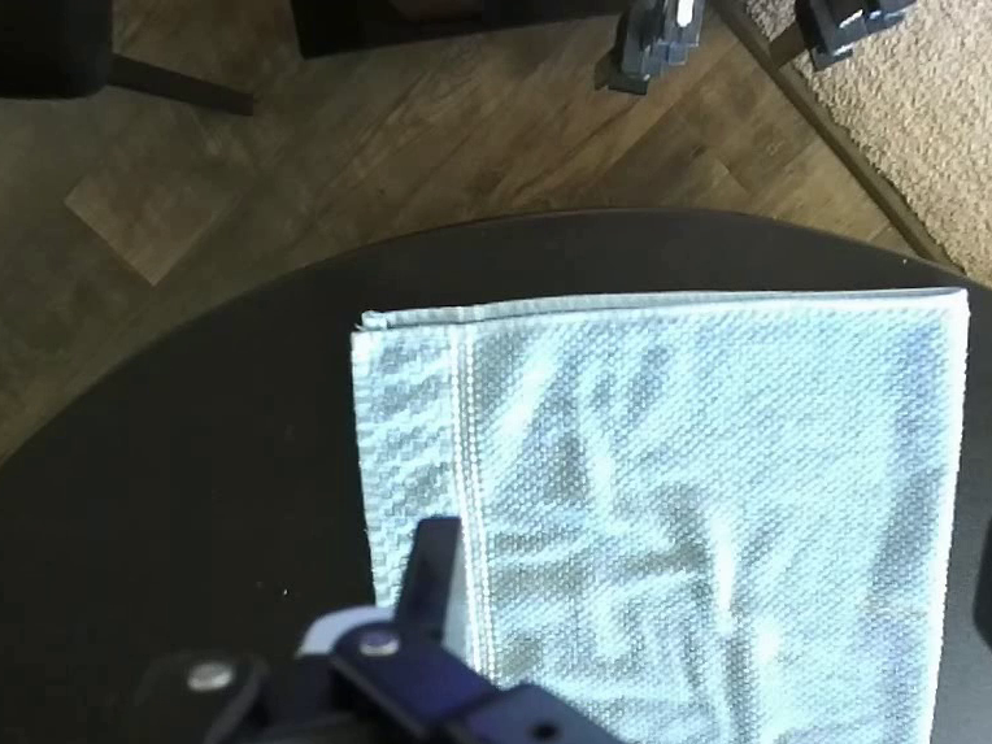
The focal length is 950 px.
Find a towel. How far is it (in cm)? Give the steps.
Pixel: (684, 446)
Edge pixels: (367, 534), (950, 525)
Apparent size = sqrt((950 - 367)^2 + (534 - 525)^2) = 583 px
Actual size: about 33.6 cm
Depth = focal length * actual size / apparent size = 950 * 33.6 / 583 = 54.8 cm
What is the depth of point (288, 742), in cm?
11.1
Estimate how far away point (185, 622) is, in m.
0.571
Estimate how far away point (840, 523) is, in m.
0.551
